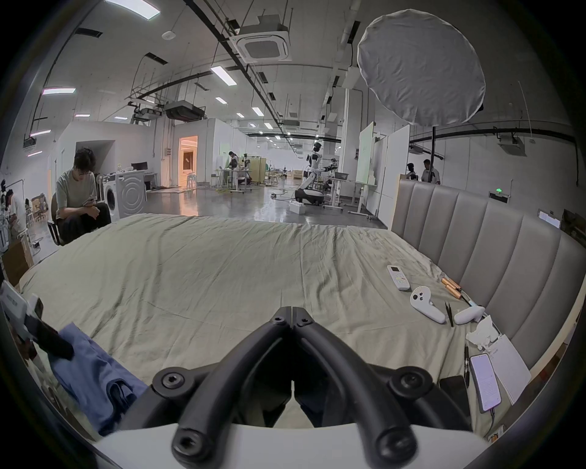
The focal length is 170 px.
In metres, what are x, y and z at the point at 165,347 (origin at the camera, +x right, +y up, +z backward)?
(-0.244, -0.217, -0.226)

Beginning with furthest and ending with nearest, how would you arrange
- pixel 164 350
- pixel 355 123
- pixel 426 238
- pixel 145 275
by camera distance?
pixel 355 123 → pixel 426 238 → pixel 145 275 → pixel 164 350

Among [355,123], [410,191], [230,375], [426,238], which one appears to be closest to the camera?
[230,375]

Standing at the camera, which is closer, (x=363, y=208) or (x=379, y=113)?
(x=363, y=208)

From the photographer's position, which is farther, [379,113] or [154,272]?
[379,113]

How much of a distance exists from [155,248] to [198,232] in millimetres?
239

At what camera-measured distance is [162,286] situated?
1.259 ft

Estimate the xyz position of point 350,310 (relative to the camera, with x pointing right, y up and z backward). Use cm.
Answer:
(14.4, -18.9, -39.4)

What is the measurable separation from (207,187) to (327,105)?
587.7cm

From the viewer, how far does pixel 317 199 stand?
13.377 ft

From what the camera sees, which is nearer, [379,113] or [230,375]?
[230,375]

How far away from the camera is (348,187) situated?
518.1 cm

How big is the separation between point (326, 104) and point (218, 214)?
20.796 feet

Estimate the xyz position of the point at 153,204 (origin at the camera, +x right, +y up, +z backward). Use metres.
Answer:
(-3.730, 0.822, -3.617)

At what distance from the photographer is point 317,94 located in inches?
217.26

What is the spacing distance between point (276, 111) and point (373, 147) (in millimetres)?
5393

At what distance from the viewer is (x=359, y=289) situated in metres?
0.474

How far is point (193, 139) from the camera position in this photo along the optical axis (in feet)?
19.067

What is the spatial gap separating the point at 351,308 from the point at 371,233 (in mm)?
677

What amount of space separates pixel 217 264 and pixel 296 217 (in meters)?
2.593

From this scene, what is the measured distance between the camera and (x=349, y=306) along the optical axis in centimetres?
40.5

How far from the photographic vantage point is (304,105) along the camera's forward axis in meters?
6.180

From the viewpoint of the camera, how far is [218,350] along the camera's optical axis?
0.257 metres
